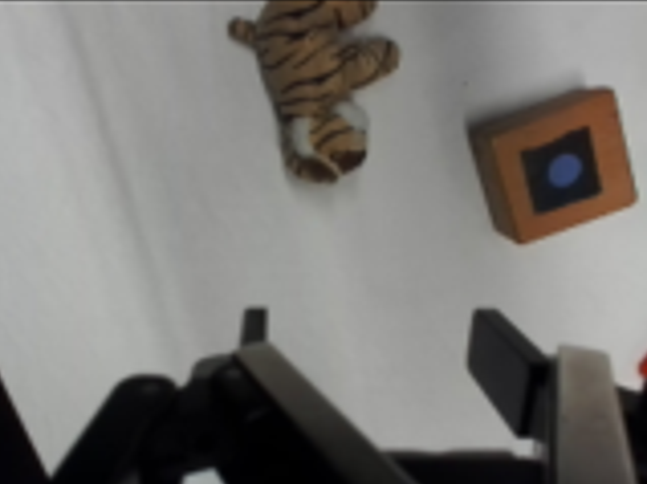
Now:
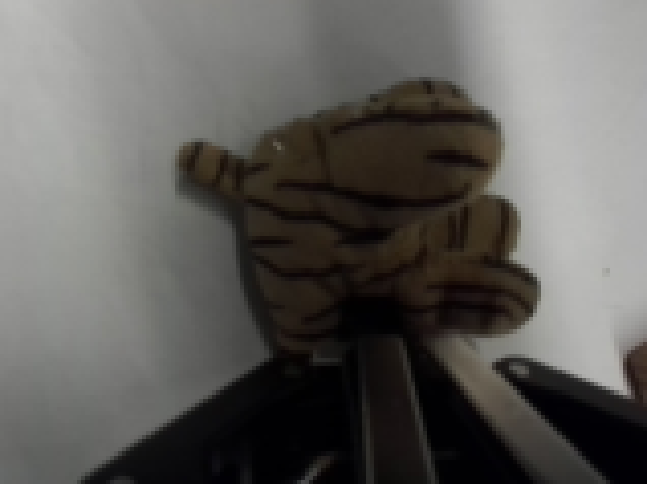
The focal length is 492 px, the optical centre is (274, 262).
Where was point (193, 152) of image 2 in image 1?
[234, 23]
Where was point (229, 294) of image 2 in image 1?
[253, 97]
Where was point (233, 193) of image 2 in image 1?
[253, 45]
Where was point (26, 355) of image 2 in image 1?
[167, 124]
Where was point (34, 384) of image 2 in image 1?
[171, 137]
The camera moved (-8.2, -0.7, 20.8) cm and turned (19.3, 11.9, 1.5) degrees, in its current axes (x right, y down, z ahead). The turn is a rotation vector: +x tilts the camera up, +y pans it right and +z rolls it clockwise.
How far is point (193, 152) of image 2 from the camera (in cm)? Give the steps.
Match in image 1: (234, 23)
Lens distortion: small
With the camera's turn undone = (234, 23) rotated by (-19.3, -11.9, -1.5) degrees = (132, 203)
Disparity in x = 132 − 193 = -61 px
Pixels from centre = 132 − 274 = -142 px
Depth = (focal length × move right − pixels from centre × move ahead) / disparity = (492 × (-8.2) − (-142) × 20.8) / (-61) = (-4034.4 − (-2953.6)) / (-61) = -1080.8 / (-61) = 17.7 cm
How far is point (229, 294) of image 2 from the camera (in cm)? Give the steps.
Match in image 1: (253, 97)
Lens distortion: small
With the camera's turn undone = (253, 97) rotated by (-19.3, -11.9, -1.5) degrees = (149, 269)
Disparity in x = 149 − 229 = -80 px
Pixels from centre = 149 − 274 = -125 px
Depth = (focal length × move right − pixels from centre × move ahead) / disparity = (492 × (-8.2) − (-125) × 20.8) / (-80) = (-4034.4 − (-2600)) / (-80) = -1434.4 / (-80) = 17.9 cm
